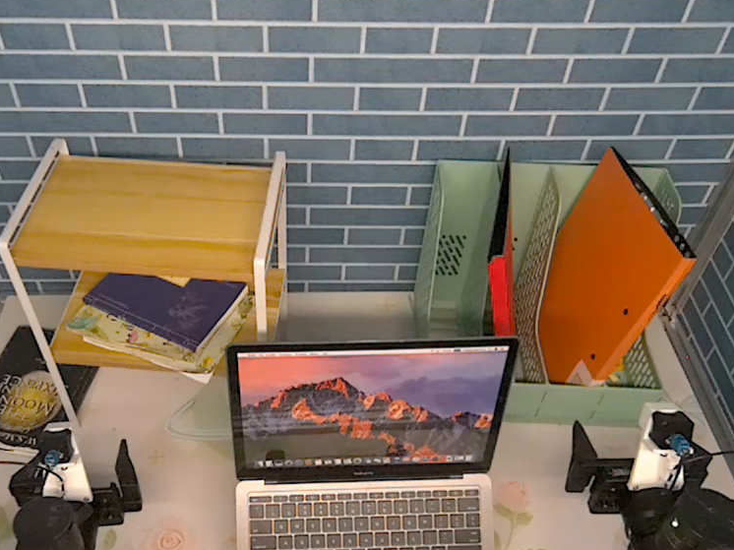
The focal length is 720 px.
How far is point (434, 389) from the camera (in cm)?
77.3
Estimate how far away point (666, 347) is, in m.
1.189
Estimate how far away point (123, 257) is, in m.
0.809
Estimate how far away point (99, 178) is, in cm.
90.5
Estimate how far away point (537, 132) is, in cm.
102.7
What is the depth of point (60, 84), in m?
0.974
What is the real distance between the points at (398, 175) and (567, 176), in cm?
24.0
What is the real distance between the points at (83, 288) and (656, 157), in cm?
85.3
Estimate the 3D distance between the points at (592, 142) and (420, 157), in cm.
24.7
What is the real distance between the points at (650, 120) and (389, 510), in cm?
66.3
